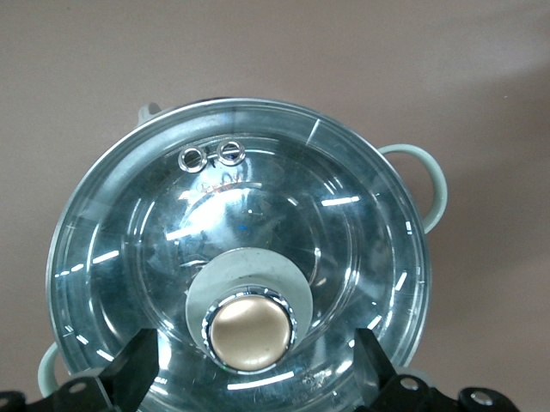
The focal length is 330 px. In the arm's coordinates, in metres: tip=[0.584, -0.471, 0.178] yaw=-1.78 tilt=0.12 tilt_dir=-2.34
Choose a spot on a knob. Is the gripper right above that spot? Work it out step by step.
Knob: at (249, 334)
Where the gripper would land: (256, 335)
Gap right in the picture ≈ -0.004 m
Gap up in the picture ≈ 0.003 m
Picture right, in the arm's axes = (cos(yaw), sin(yaw)) = (cos(-1.78), sin(-1.78)) = (-0.208, -0.978)
Picture up, in the arm's axes = (-sin(yaw), cos(yaw)) = (0.978, -0.208)
Move = gap right × picture right + gap up × picture up = -0.004 × (-0.208, -0.978) + 0.003 × (0.978, -0.208) = (0.004, 0.003) m
New position = tip + move = (0.584, -0.471) + (0.004, 0.003) = (0.588, -0.468) m
Length of the move = √(0.004² + 0.003²) = 0.005 m
Lined up (within 0.02 m)? 0.005 < 0.02, so yes
